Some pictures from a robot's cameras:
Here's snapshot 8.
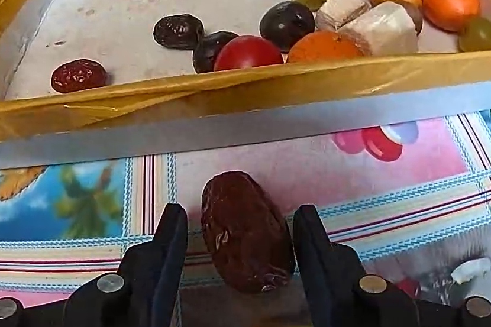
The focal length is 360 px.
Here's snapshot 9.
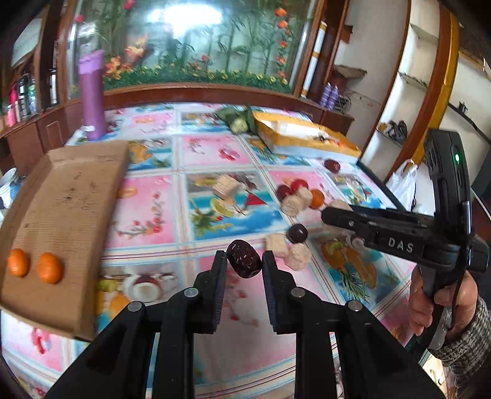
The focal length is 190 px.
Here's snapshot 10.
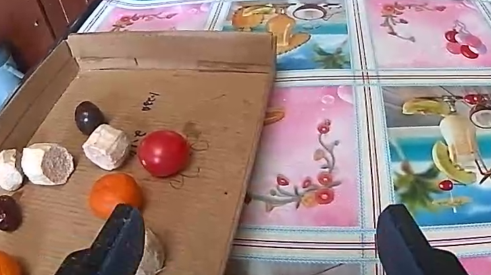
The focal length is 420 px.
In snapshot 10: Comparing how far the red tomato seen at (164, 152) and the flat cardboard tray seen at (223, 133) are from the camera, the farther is the flat cardboard tray.
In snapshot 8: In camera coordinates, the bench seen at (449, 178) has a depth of 0.13 m.
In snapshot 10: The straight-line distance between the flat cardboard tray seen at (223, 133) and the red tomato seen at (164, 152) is 0.05 m.
